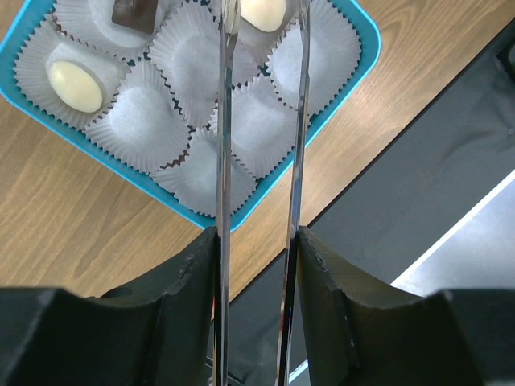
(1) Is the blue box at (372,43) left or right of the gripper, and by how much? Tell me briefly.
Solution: Something like 8.0cm to the right.
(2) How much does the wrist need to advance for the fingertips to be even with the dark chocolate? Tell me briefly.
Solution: 15.6cm forward.
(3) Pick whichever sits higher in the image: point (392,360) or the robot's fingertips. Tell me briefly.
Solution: In the image, the robot's fingertips appear higher than point (392,360).
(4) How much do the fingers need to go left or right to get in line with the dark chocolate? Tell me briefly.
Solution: Maybe 8.8cm to the left.
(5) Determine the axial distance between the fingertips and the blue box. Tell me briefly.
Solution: Approx. 13.4cm.
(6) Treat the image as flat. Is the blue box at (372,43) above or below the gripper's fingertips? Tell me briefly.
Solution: The blue box at (372,43) appears above the gripper's fingertips in the image.
